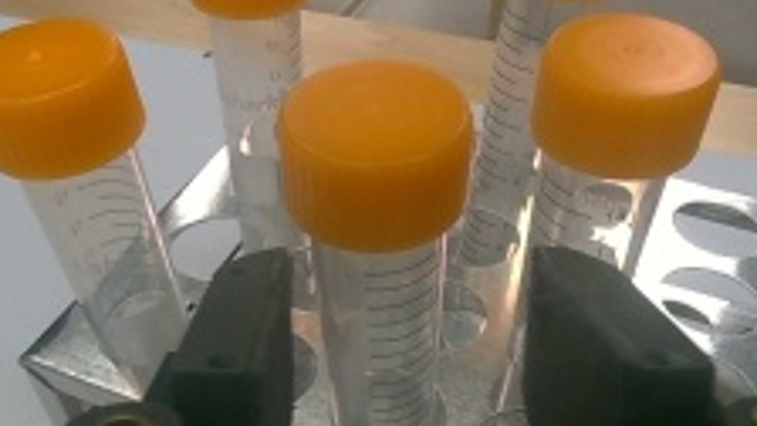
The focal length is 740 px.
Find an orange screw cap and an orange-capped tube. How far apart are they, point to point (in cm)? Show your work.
Orange screw cap: pixel (630, 72), depth ≈ 8.4 cm
Orange-capped tube: pixel (376, 123), depth ≈ 7.8 cm
Gap across the image ≈ 3.0 cm
Depth gap = 8.4 − 7.8 = 0.6 cm
Straight-line distance = √(gap across the image² + depth gap²) = √(3.0² + 0.6²) = 3.1 cm
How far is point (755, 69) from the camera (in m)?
1.73
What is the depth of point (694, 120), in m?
0.08
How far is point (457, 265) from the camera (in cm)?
14.4
